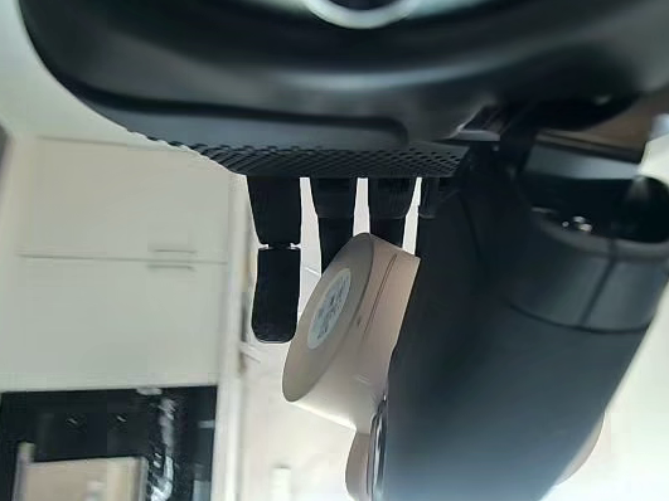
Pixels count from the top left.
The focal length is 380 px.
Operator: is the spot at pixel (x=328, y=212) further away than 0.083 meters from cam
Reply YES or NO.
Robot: YES.
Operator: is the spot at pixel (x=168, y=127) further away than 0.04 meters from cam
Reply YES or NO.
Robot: YES.
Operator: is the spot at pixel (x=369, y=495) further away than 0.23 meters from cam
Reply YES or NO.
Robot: NO.
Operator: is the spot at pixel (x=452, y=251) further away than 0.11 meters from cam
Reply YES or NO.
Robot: NO.
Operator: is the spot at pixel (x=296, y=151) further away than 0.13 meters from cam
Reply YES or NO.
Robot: NO.
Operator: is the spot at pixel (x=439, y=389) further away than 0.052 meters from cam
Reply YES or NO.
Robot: YES.
